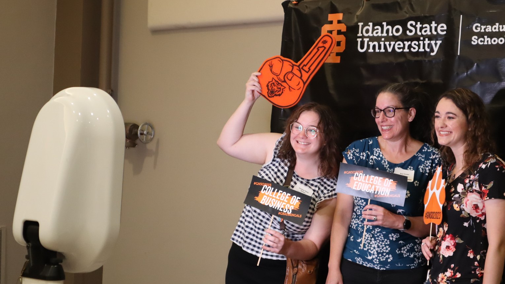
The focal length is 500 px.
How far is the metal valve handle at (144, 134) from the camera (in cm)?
337.5
